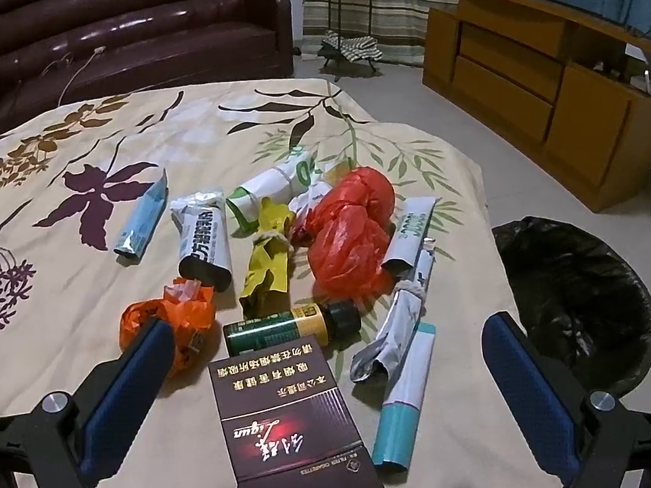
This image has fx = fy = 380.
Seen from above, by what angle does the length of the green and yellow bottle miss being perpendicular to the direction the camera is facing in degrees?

14°

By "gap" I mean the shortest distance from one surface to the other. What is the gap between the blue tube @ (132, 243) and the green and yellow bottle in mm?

104 mm

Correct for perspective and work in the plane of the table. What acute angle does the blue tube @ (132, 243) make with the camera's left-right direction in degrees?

87°

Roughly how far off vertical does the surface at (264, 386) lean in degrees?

89°

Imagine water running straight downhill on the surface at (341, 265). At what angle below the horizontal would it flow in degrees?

30°

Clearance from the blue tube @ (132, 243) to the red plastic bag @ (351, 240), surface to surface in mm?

116 mm

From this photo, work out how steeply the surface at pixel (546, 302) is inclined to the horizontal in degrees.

58°

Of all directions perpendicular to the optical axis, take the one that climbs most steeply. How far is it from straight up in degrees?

44°

